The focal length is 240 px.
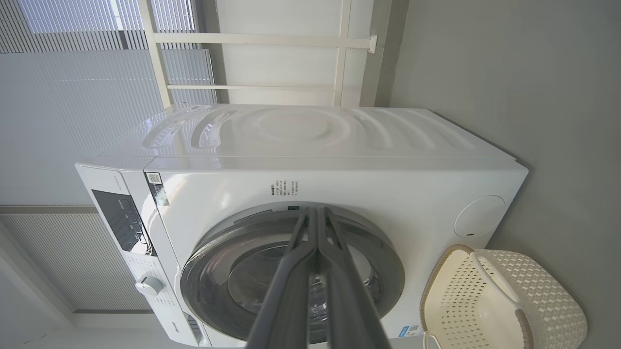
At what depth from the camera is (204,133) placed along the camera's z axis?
470mm

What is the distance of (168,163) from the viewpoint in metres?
0.37

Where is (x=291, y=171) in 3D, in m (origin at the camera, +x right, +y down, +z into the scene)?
(-0.029, -0.004, 0.375)

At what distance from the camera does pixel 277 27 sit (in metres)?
0.94

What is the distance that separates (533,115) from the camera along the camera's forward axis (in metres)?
0.42

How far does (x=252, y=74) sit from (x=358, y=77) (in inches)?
18.96

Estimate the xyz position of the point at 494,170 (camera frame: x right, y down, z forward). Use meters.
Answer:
(0.317, -0.006, 0.400)

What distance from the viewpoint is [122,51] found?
96.2 centimetres

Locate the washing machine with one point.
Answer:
(340,140)

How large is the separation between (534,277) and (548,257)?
107 millimetres

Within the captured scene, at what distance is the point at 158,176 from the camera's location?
0.35m

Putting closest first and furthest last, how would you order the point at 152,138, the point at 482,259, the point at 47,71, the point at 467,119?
1. the point at 482,259
2. the point at 152,138
3. the point at 467,119
4. the point at 47,71

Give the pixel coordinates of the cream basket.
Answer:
(504, 300)

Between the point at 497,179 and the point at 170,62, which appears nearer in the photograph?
the point at 497,179

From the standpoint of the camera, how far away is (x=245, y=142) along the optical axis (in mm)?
437

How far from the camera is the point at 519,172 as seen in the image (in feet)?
1.35

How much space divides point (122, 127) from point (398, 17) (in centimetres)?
131.2

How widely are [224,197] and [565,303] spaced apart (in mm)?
515

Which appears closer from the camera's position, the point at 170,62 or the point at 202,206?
the point at 202,206
